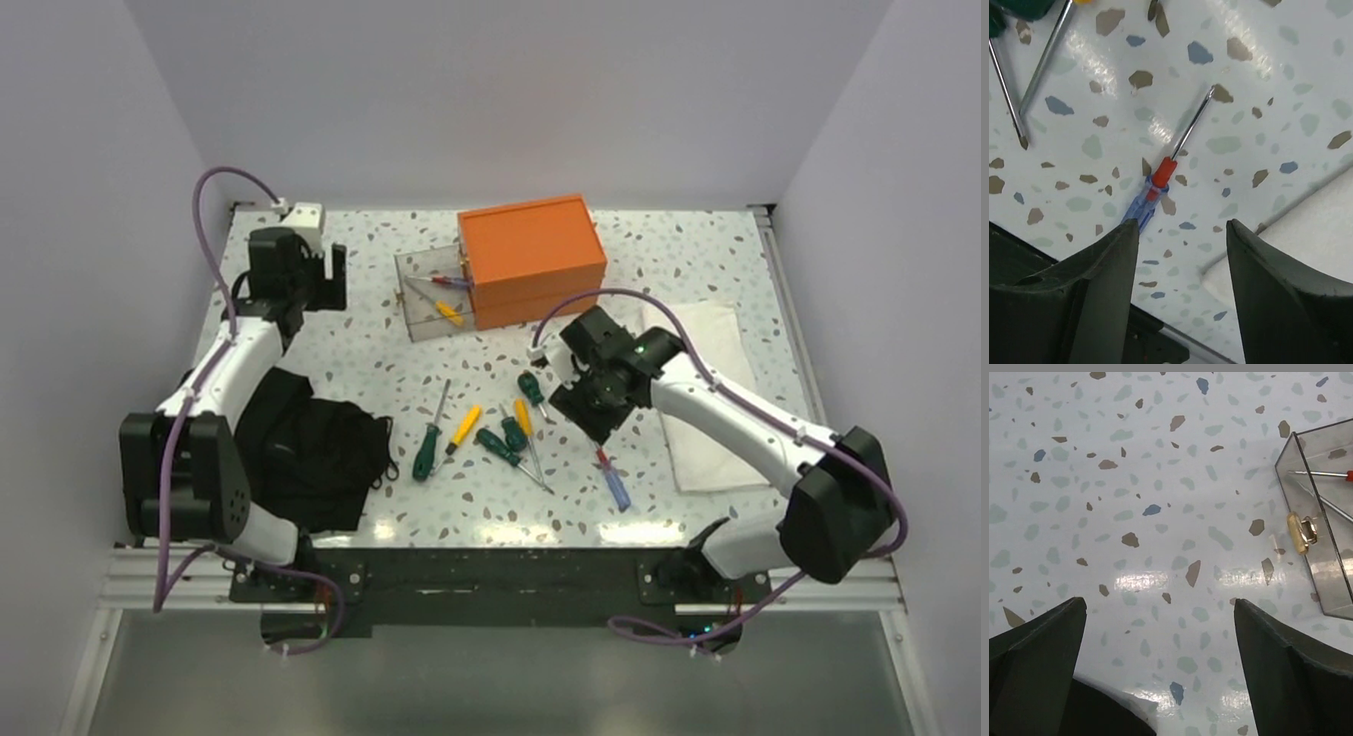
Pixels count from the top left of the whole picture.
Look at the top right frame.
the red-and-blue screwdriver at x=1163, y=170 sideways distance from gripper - left 14mm
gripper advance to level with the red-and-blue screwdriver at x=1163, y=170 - 75mm
